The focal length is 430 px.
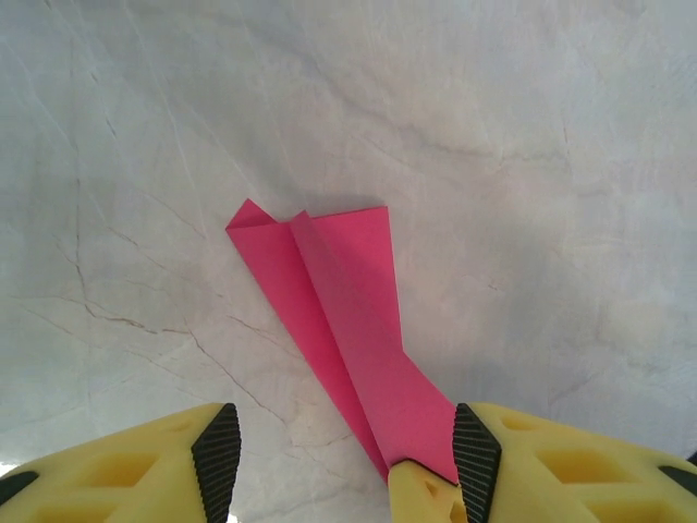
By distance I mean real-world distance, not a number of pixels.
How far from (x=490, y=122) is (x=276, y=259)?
0.15m

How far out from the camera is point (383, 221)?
203mm

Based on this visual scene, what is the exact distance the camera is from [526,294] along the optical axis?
0.890 feet

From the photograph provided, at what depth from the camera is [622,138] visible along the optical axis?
317mm

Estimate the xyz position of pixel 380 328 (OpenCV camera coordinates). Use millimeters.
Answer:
(18, 31, 203)

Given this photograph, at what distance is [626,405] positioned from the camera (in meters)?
0.37

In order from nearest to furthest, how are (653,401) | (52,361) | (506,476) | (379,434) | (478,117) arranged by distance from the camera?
(506,476) < (52,361) < (379,434) < (478,117) < (653,401)

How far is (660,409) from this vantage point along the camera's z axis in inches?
16.04

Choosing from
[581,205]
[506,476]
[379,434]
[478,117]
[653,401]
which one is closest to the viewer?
[506,476]

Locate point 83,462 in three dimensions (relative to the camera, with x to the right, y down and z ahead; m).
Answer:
(-0.040, 0.031, 0.066)

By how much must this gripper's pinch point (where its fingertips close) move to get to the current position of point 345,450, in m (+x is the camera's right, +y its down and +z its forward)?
(0.001, 0.055, 0.113)

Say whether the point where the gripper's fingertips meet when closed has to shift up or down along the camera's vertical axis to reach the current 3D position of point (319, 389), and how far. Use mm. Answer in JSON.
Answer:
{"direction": "down", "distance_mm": 22}

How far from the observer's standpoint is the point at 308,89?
6.92 inches

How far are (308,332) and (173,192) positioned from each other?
8.0cm

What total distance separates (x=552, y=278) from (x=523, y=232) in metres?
0.05

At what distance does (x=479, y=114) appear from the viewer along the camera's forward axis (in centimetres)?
23.1

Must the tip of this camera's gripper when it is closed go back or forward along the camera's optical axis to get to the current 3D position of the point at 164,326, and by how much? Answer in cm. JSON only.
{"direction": "forward", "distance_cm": 6.2}

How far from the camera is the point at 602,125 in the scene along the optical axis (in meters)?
0.30

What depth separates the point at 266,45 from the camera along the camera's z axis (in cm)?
16.4

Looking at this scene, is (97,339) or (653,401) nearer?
(97,339)

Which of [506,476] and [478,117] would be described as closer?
[506,476]

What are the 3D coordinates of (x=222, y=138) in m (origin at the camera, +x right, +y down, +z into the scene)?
(-0.045, -0.046, 0.159)

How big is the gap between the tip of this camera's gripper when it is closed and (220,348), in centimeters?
8.9

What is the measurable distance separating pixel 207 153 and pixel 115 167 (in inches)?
1.23

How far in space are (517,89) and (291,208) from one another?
16.1 cm

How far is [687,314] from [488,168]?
0.34 meters

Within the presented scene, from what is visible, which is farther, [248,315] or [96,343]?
[248,315]
